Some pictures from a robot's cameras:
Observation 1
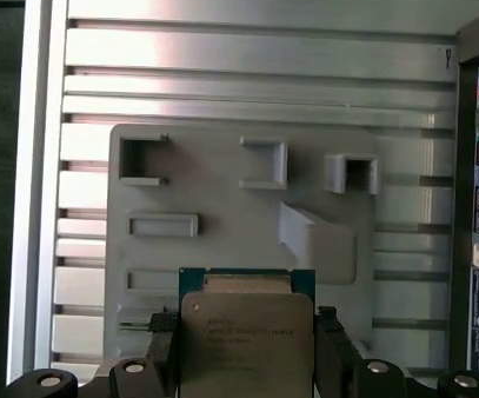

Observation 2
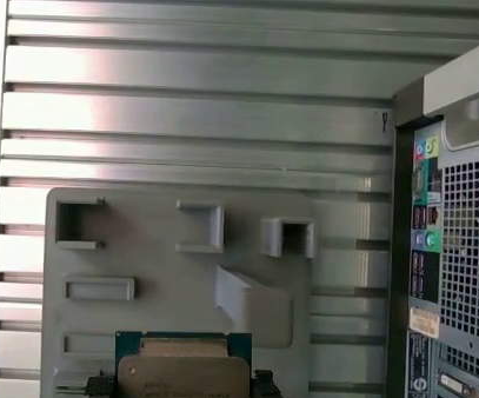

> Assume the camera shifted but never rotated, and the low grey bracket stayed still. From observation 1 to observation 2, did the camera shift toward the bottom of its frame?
no
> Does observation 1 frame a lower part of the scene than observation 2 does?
yes
